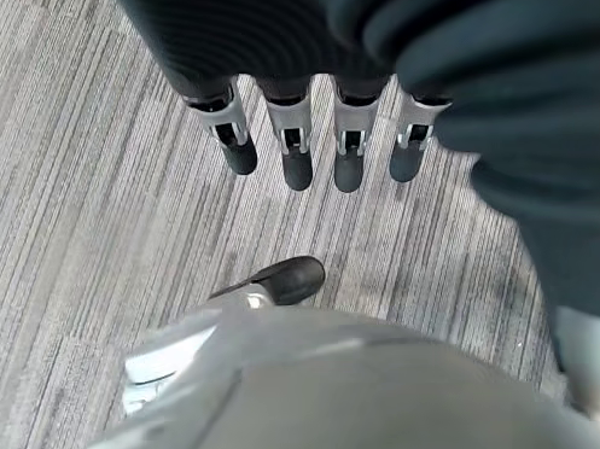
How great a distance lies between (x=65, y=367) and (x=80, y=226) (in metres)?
0.184

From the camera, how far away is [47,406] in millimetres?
499

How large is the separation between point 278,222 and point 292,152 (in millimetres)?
386

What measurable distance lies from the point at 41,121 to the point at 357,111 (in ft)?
1.861

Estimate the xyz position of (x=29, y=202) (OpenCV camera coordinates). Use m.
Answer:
(-0.357, -0.029, 0.528)

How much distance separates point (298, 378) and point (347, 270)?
0.438 metres

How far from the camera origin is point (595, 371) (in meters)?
0.079

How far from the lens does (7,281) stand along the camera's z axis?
51.7 cm

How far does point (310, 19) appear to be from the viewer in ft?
0.204

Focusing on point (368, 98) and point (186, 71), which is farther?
point (368, 98)

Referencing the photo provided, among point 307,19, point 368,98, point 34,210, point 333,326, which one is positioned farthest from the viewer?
point 34,210

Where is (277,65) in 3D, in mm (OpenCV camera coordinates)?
(-4, -31, 74)

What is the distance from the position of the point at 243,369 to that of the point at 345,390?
4.4 centimetres

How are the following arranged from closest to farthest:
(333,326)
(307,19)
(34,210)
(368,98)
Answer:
(307,19)
(368,98)
(333,326)
(34,210)

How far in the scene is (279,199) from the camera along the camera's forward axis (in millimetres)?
552

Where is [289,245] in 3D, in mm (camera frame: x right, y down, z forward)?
(-15, 31, 546)

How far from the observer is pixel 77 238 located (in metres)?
0.529

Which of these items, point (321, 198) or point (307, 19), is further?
point (321, 198)

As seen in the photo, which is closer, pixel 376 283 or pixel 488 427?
pixel 488 427

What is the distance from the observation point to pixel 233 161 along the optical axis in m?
0.198

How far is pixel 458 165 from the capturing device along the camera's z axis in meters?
0.579

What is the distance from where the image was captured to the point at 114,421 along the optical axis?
50.2cm

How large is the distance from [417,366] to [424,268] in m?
0.478
